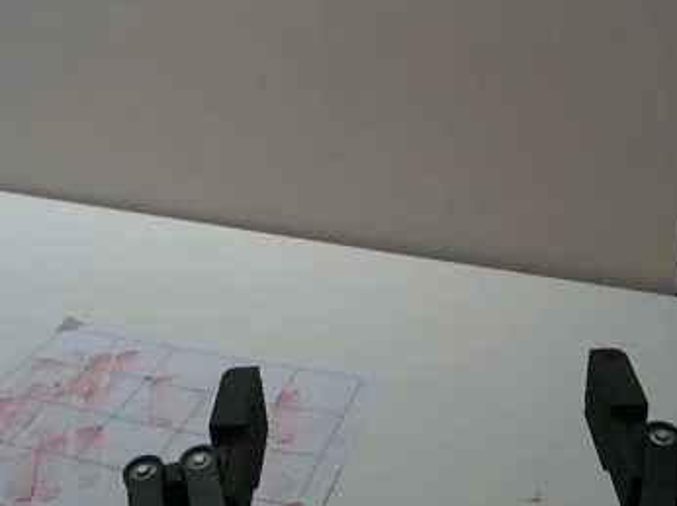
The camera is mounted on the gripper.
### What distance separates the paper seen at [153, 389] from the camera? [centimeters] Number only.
44.5

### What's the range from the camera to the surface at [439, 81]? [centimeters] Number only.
51.3

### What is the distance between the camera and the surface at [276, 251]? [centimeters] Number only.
58.3

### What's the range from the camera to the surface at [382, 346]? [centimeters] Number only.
47.9

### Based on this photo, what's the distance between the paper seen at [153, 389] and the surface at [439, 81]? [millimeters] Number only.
265

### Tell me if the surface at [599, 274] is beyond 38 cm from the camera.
Yes.

